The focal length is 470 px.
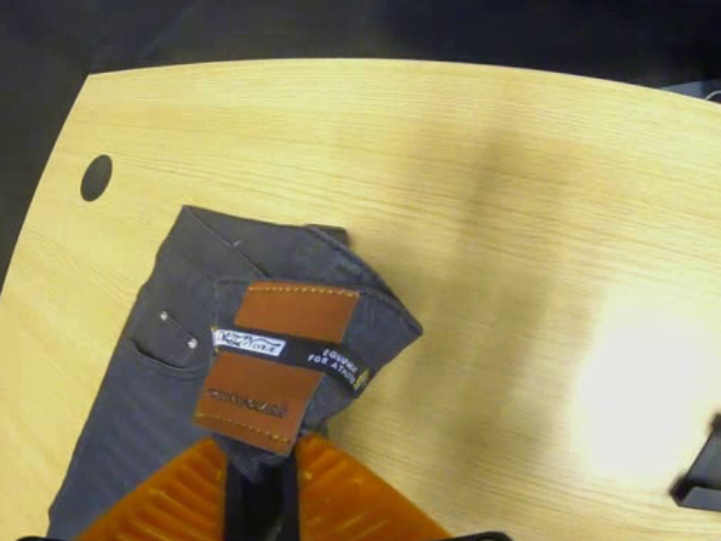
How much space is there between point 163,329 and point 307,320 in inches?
8.66

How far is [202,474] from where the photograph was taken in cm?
10.6

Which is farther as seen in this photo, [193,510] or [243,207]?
[243,207]

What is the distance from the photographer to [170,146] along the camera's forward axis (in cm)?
37.3

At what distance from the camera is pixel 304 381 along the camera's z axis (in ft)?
0.416

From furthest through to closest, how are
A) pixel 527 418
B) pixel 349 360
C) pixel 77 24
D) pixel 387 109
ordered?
pixel 77 24
pixel 387 109
pixel 527 418
pixel 349 360

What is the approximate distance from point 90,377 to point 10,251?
0.269 meters

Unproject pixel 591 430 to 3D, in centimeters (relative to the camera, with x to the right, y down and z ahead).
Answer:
(12.6, 9.4, 20.5)

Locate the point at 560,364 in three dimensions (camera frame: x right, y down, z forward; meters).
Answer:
(0.108, 0.056, 0.222)

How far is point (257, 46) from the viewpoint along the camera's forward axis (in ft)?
2.228

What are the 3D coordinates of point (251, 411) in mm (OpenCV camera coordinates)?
(-30, 47, 126)

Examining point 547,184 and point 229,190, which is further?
point 229,190

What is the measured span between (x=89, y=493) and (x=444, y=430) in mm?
308

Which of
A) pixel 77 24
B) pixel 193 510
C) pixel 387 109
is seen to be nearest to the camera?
pixel 193 510

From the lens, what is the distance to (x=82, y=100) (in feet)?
1.550

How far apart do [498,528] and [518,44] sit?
946mm

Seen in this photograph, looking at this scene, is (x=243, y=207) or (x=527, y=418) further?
(x=243, y=207)

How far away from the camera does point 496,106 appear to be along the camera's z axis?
10.53 inches

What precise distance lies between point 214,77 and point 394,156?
0.215 metres

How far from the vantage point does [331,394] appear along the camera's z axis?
0.419ft

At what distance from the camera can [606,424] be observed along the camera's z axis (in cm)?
20.3

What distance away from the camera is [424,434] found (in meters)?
0.239

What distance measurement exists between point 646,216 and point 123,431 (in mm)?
394
